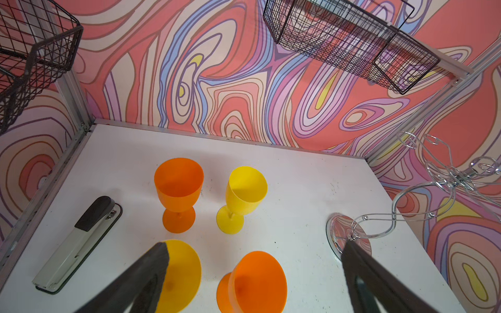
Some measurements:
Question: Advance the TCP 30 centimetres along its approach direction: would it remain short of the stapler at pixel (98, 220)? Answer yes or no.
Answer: no

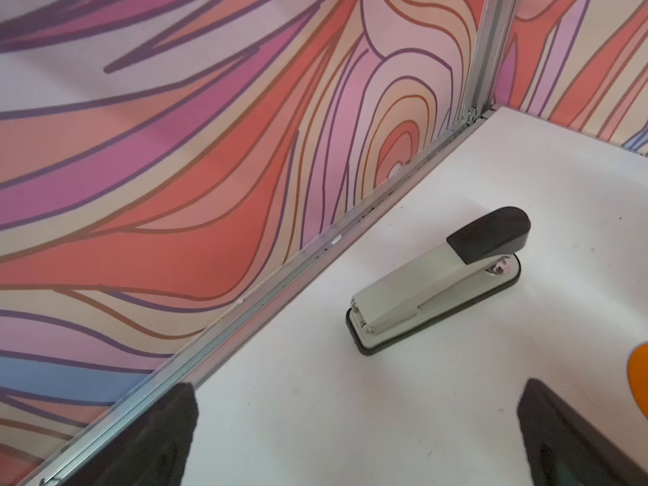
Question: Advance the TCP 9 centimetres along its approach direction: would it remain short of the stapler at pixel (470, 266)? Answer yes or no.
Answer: yes

